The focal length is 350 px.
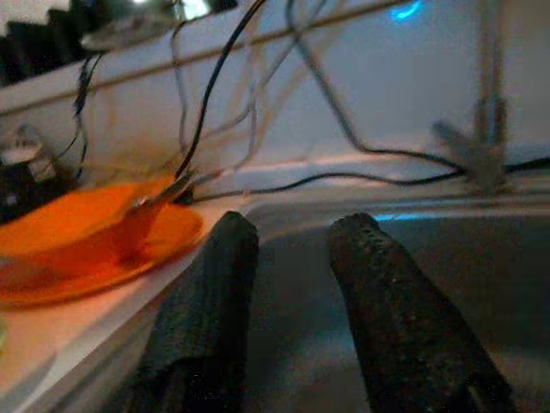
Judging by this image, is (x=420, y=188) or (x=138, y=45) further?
(x=138, y=45)

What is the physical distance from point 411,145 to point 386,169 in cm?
3.8

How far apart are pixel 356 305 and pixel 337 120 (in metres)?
0.36

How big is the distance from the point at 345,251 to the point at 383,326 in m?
0.02

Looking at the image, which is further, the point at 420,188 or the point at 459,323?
the point at 420,188

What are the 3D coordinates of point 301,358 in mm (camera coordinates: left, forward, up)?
(-29, 369, -168)

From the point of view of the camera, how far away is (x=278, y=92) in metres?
0.42

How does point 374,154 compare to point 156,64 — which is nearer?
point 374,154

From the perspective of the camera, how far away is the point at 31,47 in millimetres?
621

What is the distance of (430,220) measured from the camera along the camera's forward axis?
32.7 cm

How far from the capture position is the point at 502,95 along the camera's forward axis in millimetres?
312

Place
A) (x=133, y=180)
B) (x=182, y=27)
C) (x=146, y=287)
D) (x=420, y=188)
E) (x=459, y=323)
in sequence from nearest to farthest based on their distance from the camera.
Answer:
(x=459, y=323) < (x=146, y=287) < (x=420, y=188) < (x=182, y=27) < (x=133, y=180)

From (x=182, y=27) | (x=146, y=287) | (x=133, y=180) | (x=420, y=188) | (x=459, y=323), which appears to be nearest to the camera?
(x=459, y=323)

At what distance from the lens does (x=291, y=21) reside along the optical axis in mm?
372

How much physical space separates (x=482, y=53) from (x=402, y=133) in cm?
10.4

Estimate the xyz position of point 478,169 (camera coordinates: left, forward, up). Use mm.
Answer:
(-188, 314, 31)

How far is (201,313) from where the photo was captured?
0.205 feet

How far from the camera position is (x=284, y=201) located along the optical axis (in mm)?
429

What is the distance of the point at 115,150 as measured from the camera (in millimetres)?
569

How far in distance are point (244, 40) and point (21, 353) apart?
370 mm

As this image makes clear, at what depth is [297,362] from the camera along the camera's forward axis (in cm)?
36.7

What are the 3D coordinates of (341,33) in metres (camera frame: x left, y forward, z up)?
(-0.071, 0.364, 0.181)

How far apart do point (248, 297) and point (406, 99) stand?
0.35 metres
